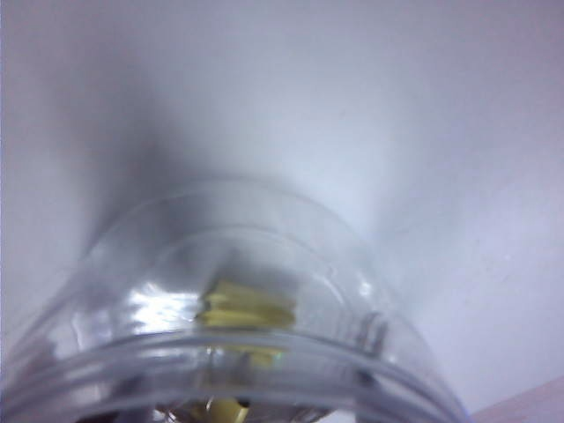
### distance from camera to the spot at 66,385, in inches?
4.7 inches

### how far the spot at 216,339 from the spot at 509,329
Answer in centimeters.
9.5 centimeters

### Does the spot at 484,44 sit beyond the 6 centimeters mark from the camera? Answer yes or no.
Yes

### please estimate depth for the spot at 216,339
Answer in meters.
0.120 meters

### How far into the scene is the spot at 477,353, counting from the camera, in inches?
5.4 inches

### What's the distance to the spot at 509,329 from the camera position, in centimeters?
13.3 centimeters

